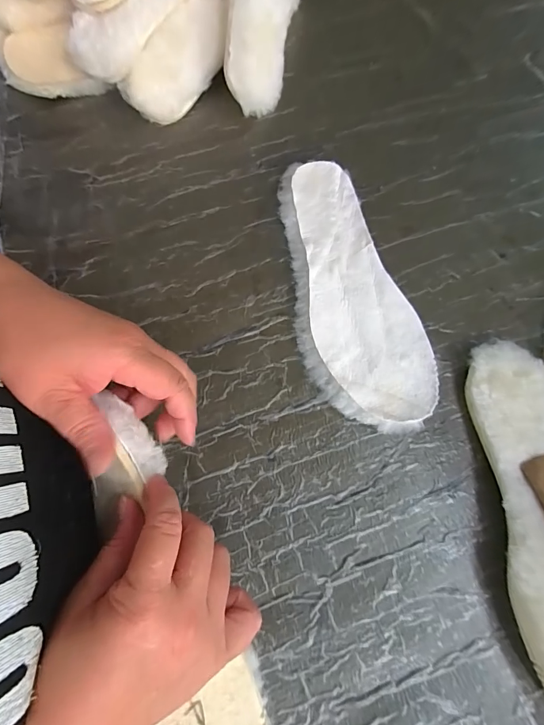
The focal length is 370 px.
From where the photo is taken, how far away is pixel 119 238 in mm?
346

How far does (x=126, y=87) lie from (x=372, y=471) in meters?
0.433

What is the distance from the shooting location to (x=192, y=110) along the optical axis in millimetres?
390

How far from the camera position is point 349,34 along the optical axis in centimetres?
43.6

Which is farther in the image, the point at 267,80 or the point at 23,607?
the point at 267,80

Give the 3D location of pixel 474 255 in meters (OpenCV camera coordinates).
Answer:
(0.197, -0.105, 0.362)

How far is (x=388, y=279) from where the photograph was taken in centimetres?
32.9

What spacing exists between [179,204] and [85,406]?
0.803ft

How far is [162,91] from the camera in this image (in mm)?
364

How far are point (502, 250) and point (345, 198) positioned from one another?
164 mm

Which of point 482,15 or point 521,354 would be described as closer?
point 521,354

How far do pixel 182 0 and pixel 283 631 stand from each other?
0.571 m

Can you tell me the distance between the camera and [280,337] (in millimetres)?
331

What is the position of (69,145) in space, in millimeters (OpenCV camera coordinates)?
(-213, -229, 370)

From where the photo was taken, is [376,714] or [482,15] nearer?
[376,714]

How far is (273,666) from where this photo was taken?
26.2 centimetres

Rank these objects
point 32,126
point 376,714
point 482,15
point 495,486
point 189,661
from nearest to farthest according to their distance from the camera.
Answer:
point 189,661, point 376,714, point 495,486, point 32,126, point 482,15

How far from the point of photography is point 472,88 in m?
0.416

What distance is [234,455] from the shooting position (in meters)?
0.300

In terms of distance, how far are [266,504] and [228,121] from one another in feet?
1.276

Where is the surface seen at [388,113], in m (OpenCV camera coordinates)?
(0.129, -0.277, 0.404)

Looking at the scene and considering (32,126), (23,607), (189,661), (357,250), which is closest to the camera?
(23,607)

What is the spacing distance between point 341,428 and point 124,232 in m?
0.273
